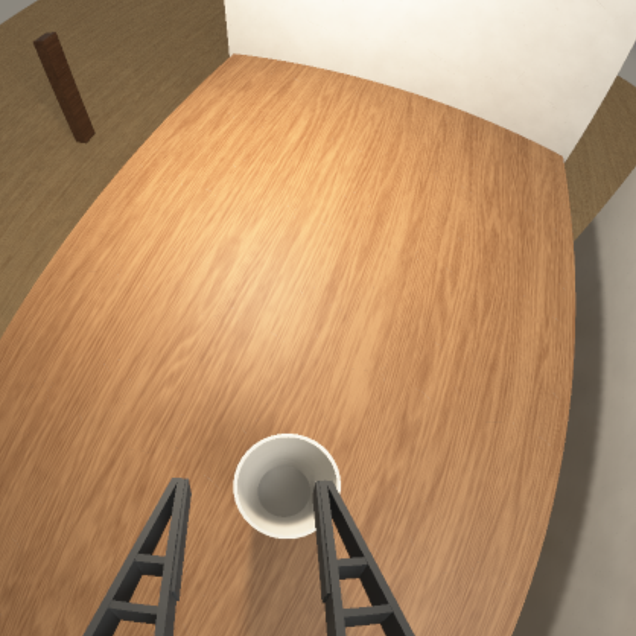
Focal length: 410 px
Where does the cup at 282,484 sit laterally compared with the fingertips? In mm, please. It's 26 millimeters right.
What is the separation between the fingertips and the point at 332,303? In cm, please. About 43.3 centimeters straight-line.
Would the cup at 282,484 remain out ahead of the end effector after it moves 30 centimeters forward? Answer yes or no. No
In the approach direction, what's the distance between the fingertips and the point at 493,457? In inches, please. The point at 493,457 is 7.9 inches ahead.
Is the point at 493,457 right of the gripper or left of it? Going by the photo, right.
